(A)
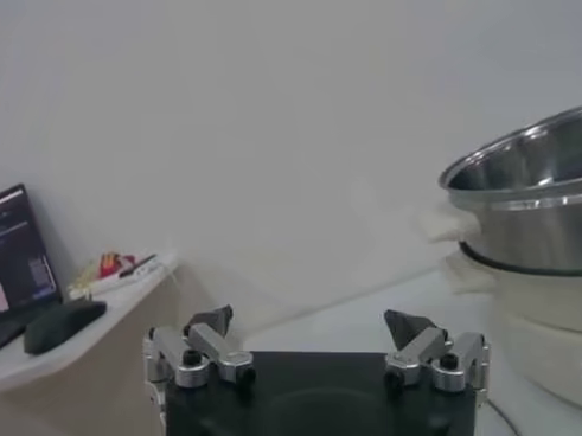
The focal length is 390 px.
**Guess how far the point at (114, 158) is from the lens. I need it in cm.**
74.6 centimeters

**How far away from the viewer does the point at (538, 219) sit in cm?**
29.6 centimeters

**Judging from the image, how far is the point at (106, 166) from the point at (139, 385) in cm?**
45.6 centimeters

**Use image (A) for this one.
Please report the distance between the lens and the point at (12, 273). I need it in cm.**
78.3 centimeters

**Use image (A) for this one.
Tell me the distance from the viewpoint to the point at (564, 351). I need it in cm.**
32.8 centimeters

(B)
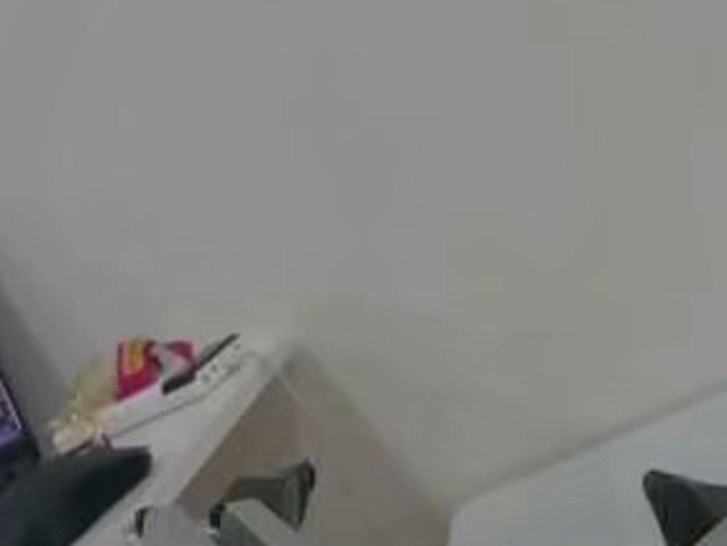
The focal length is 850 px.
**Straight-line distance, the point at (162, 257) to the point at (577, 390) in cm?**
37.3 centimeters

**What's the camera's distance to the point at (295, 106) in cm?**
68.8 centimeters

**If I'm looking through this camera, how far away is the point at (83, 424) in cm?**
70.9 centimeters

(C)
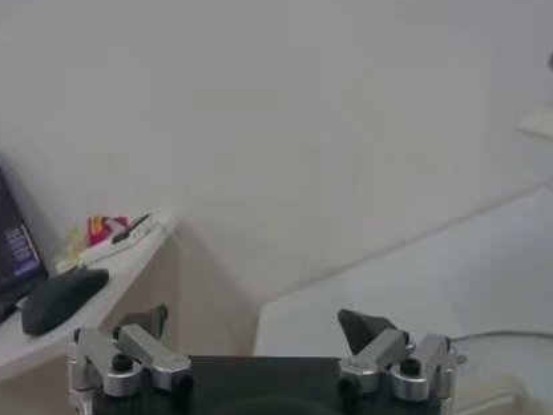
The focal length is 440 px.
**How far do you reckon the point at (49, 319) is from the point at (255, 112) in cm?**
39.8 centimeters

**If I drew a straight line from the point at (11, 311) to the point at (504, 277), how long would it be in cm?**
65.6 centimeters

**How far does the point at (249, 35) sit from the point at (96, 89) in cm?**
25.5 centimeters

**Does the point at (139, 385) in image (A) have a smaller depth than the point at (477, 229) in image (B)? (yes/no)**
no

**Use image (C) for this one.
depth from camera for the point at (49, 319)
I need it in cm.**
43.1 centimeters

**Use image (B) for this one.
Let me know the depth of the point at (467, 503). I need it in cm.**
74.2 centimeters

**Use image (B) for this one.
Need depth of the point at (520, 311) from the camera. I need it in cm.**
68.7 centimeters

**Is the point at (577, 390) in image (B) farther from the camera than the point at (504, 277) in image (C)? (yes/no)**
yes

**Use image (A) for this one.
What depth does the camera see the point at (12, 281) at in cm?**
78.3 centimeters

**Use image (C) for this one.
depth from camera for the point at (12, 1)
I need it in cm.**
63.7 centimeters

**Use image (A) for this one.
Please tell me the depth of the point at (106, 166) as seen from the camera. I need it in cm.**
75.3 centimeters

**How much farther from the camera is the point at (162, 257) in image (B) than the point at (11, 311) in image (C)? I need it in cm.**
14.6 centimeters

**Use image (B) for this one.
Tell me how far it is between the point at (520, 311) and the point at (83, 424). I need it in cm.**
36.8 centimeters

